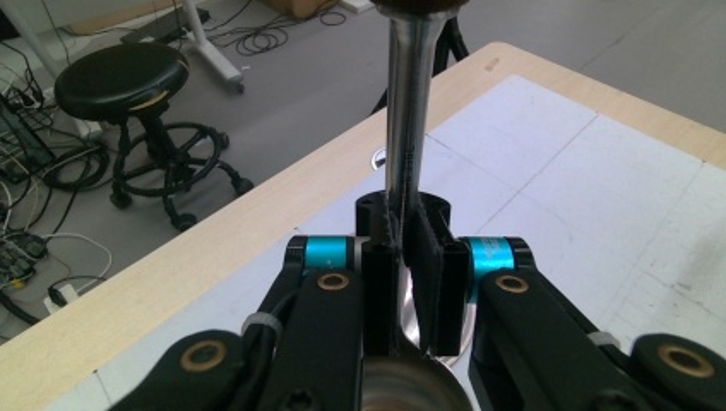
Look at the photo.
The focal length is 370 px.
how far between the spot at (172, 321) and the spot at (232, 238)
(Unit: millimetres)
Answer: 94mm
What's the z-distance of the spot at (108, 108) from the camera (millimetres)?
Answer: 837mm
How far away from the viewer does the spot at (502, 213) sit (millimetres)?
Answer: 383mm
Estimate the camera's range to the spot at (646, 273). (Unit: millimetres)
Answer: 339mm
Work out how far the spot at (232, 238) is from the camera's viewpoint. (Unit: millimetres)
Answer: 375mm
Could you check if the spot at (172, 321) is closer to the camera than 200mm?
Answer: No
